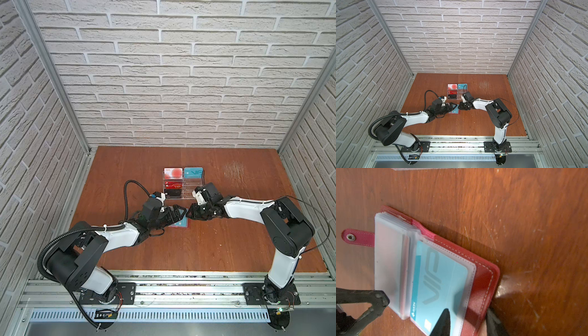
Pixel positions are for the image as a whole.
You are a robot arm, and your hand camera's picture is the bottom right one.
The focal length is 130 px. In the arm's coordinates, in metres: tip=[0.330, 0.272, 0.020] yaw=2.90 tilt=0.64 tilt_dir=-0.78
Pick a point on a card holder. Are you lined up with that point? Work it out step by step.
Card holder: pixel (483, 284)
Going straight down, the gripper lands at: (469, 312)
Offset right in the picture ≈ 0.011 m
Offset up in the picture ≈ 0.024 m
Picture right, in the arm's axes = (cos(yaw), sin(yaw)) = (cos(2.90), sin(2.90)) = (-0.971, 0.239)
Picture up, in the arm's axes = (-sin(yaw), cos(yaw)) = (-0.239, -0.971)
Move = offset right × picture right + offset up × picture up = 0.011 × (-0.971, 0.239) + 0.024 × (-0.239, -0.971) = (-0.016, -0.021) m
Target = tip + move = (0.330, 0.272) + (-0.016, -0.021) = (0.314, 0.251) m
Distance to move = √((-0.016)² + (-0.021)²) = 0.026 m
Lined up (within 0.02 m)? 0.026 ≥ 0.02, so no
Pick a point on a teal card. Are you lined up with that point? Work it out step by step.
Teal card: pixel (439, 282)
Going straight down, the gripper lands at: (469, 312)
Offset right in the picture ≈ -0.029 m
Offset up in the picture ≈ 0.018 m
Picture right, in the arm's axes = (cos(yaw), sin(yaw)) = (cos(2.90), sin(2.90)) = (-0.971, 0.239)
Picture up, in the arm's axes = (-sin(yaw), cos(yaw)) = (-0.239, -0.971)
Move = offset right × picture right + offset up × picture up = -0.029 × (-0.971, 0.239) + 0.018 × (-0.239, -0.971) = (0.024, -0.024) m
Target = tip + move = (0.330, 0.272) + (0.024, -0.024) = (0.354, 0.248) m
Distance to move = √(0.024² + (-0.024)²) = 0.034 m
Lined up (within 0.02 m)? 0.034 ≥ 0.02, so no
